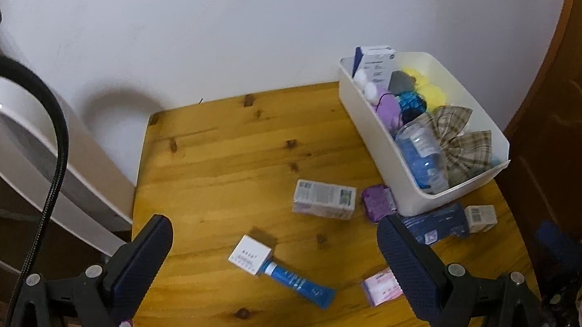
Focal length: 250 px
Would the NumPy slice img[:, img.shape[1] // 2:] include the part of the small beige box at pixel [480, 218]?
yes

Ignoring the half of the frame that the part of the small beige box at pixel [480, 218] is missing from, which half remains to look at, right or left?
right

